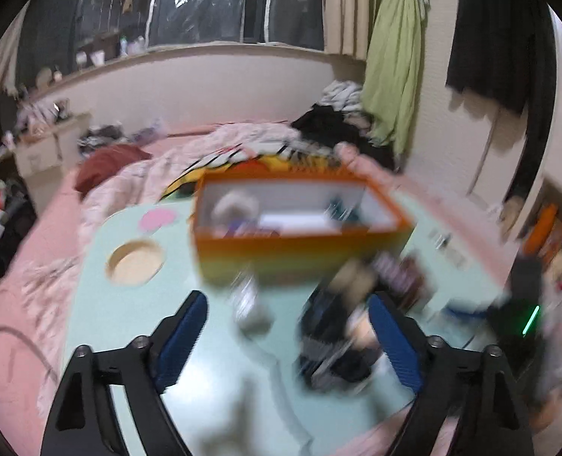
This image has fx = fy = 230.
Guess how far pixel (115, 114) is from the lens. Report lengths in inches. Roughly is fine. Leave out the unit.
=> 42
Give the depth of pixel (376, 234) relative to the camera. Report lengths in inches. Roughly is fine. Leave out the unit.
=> 9
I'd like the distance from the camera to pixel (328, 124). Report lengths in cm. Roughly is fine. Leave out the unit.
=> 124
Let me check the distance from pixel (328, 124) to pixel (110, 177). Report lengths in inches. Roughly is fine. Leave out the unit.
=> 45
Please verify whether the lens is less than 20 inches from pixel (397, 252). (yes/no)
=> yes
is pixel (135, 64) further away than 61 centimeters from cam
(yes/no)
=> yes
